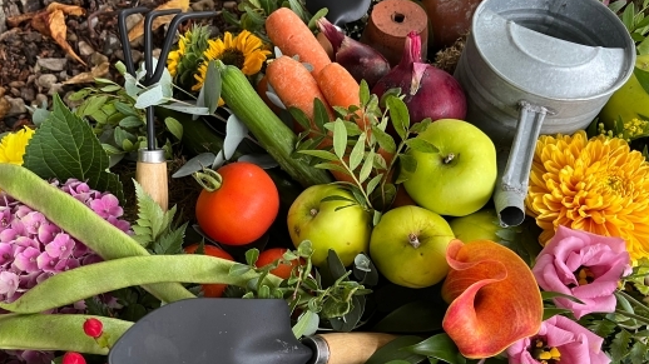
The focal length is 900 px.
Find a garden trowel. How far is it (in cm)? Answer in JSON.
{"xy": [229, 359], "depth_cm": 65.5}
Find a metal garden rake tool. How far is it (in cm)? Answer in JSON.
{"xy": [153, 76], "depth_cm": 76.6}
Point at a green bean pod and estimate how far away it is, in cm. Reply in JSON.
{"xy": [128, 278], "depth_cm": 65.5}
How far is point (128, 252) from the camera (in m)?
0.68
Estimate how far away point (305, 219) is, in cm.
74.7
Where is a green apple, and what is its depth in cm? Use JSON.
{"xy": [454, 169], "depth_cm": 72.7}
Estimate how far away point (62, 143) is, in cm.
76.4
